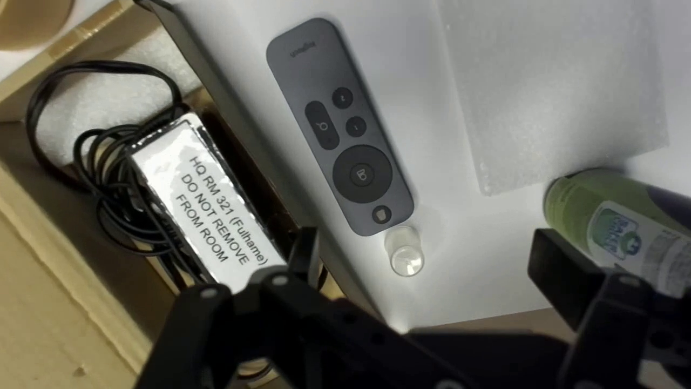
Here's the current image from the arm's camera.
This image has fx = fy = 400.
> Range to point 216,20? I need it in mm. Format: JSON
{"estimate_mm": 241}
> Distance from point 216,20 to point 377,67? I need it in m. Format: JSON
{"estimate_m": 0.102}
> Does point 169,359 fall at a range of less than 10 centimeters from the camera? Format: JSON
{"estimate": true}
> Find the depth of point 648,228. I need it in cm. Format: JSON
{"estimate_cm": 19.2}
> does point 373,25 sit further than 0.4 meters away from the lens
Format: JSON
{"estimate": false}
